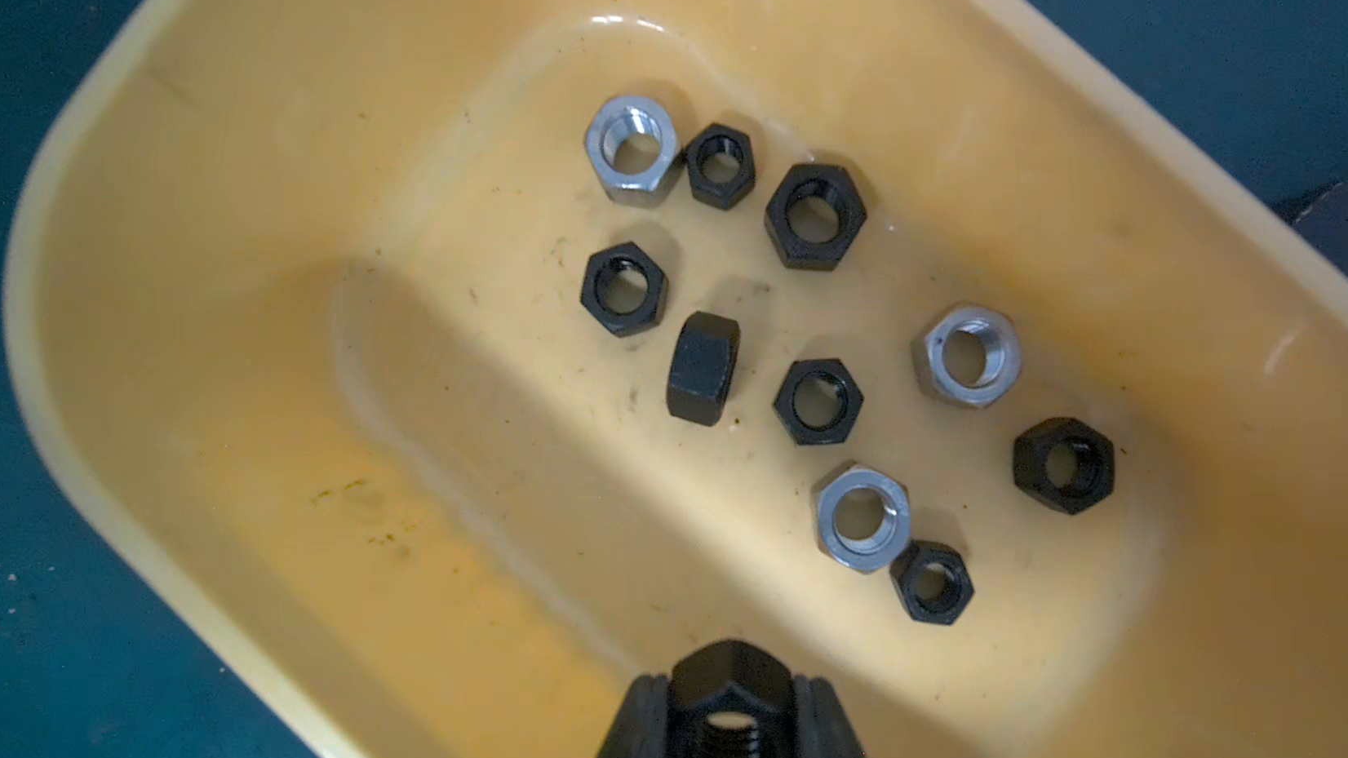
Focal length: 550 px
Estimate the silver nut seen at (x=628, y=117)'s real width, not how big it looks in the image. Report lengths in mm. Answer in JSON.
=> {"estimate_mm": 25}
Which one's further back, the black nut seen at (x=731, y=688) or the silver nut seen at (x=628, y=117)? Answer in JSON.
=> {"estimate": "silver nut"}
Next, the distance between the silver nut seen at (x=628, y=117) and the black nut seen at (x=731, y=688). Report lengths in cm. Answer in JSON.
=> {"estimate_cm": 13.1}
